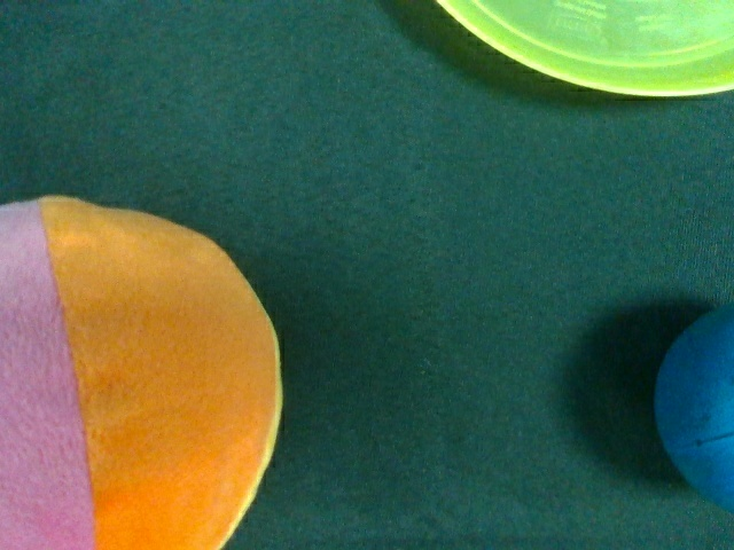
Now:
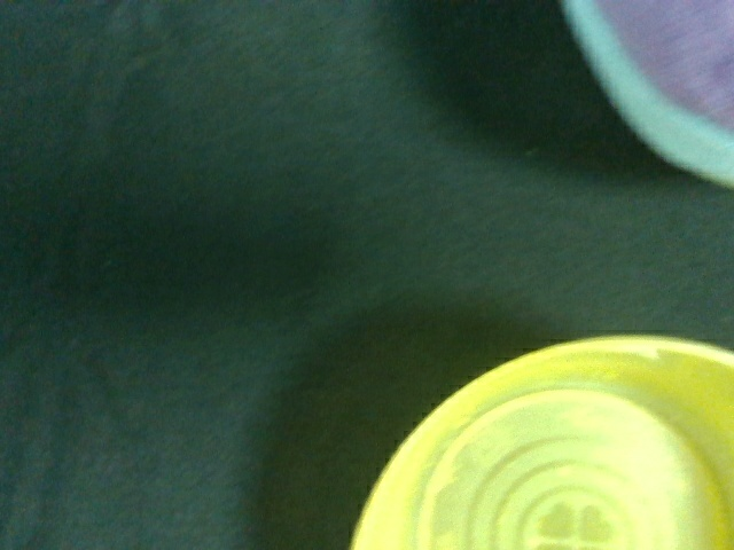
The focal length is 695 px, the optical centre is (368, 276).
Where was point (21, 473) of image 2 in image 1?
out of view
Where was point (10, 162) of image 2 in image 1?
out of view
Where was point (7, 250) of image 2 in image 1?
out of view
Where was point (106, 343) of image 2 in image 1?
out of view
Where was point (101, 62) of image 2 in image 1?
out of view
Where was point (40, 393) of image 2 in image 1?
out of view
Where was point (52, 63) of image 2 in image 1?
out of view
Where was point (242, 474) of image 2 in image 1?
out of view
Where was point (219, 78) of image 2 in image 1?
out of view
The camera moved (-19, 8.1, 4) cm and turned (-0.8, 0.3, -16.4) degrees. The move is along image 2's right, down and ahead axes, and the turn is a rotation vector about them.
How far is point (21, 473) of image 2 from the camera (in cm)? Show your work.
In image 1: out of view, so can't triangulate
Depth ≈ 19.5 cm
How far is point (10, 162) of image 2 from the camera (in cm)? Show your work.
In image 1: out of view, so can't triangulate
Depth ≈ 19.4 cm
